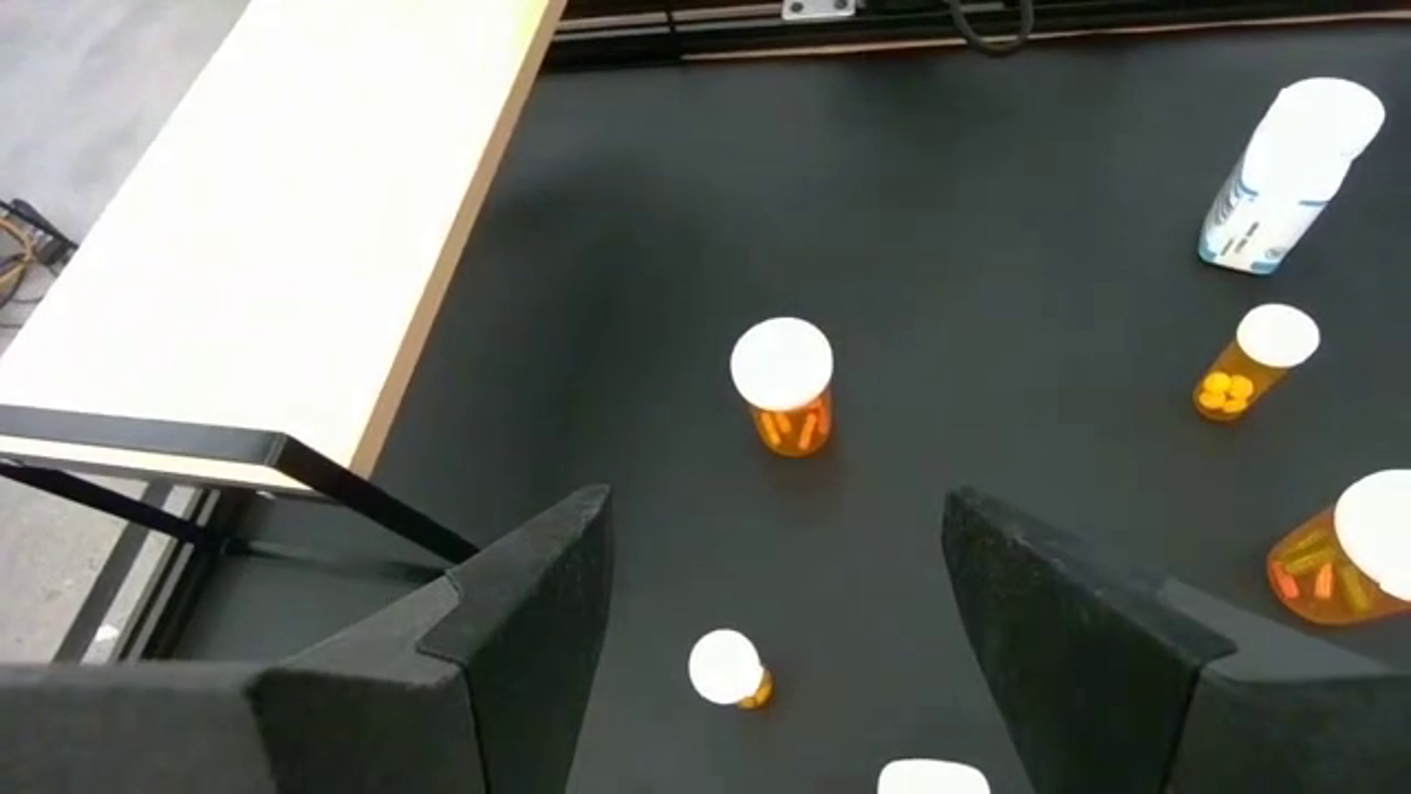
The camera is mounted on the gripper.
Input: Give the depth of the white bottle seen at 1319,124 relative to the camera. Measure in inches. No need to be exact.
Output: 12in
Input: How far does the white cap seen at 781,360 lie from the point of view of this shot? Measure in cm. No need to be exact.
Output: 32cm
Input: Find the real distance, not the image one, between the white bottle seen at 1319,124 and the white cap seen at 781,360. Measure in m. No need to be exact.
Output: 0.25m
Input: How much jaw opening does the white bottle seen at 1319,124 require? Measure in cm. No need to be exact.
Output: 4cm
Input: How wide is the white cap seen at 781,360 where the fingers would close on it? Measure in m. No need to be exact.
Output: 0.05m
